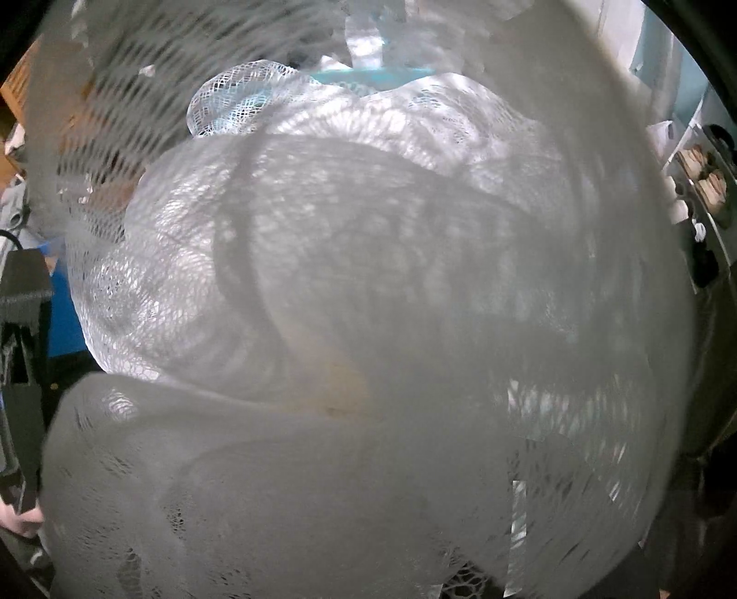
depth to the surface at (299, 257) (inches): 6.3
